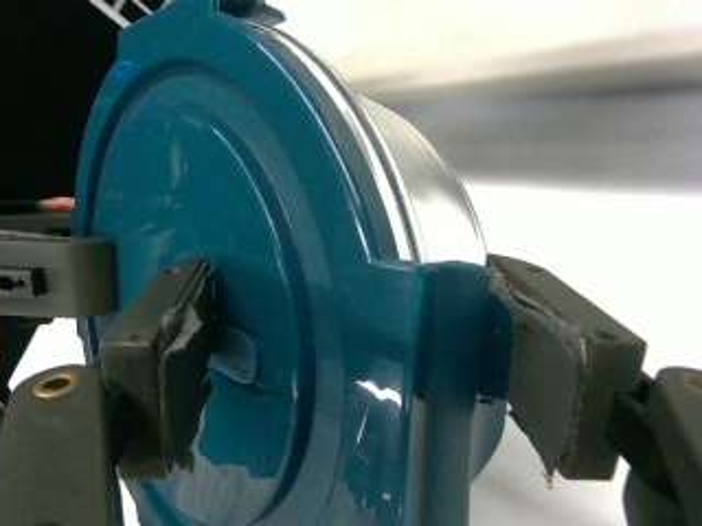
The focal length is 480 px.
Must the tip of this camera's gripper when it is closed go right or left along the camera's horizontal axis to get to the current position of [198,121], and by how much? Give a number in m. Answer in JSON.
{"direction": "left", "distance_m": 0.031}

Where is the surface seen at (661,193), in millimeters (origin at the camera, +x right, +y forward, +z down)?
(108, 177, -24)

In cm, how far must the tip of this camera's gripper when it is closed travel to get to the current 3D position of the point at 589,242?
11.5

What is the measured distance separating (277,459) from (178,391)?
0.023 meters

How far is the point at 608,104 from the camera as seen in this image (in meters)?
0.200

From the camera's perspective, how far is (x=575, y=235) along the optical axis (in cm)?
18.8

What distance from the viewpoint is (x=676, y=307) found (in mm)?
161

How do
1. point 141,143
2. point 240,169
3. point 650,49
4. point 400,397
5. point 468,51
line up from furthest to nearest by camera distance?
point 468,51
point 650,49
point 141,143
point 240,169
point 400,397

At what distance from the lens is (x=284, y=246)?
8.0cm

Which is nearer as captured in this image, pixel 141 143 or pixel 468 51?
pixel 141 143

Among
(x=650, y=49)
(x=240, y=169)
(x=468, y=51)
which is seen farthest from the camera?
(x=468, y=51)

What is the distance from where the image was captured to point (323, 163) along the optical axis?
0.074m

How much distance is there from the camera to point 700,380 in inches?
2.64

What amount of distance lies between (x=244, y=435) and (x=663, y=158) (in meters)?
0.174

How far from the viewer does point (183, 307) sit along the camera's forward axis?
0.077 m

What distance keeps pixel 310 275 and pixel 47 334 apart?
44.1 centimetres

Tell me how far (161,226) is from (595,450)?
3.99 inches

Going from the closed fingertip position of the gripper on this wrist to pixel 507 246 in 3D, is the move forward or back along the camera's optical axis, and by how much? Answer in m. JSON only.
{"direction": "forward", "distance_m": 0.089}

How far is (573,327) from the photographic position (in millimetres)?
70

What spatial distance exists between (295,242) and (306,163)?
13 millimetres

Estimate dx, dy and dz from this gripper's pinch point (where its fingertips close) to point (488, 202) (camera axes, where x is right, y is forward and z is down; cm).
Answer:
(6.1, 10.2, -3.3)

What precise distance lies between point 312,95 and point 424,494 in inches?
2.43

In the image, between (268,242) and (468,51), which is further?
(468,51)

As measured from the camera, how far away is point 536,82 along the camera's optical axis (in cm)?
21.4

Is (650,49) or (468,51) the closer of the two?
(650,49)

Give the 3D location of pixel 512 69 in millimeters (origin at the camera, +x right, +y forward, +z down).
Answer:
(71, 218, -86)

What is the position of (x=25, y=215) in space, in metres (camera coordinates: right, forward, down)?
(-0.137, 0.188, -0.020)
